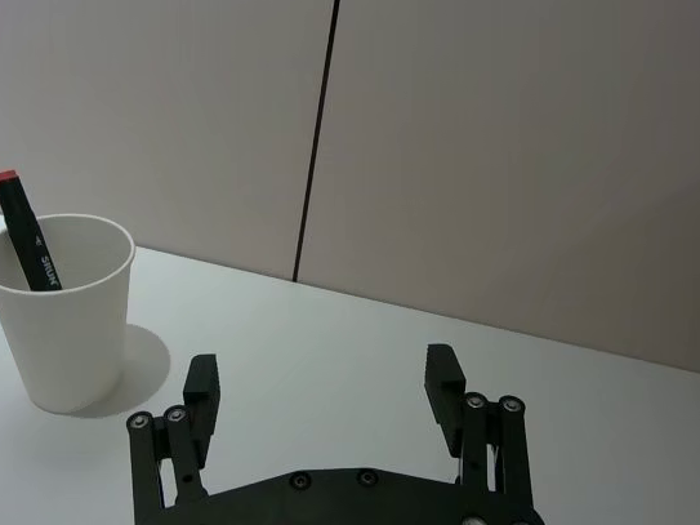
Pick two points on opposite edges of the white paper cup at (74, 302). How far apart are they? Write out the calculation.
Actual size: about 13.1 cm
Edge pixels: (39, 219), (111, 391)
Size in the image = sqrt((111 - 39)^2 + (391 - 219)^2) = 186 px
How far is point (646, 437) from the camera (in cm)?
41.0
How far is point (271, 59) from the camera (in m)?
0.41
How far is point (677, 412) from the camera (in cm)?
43.5
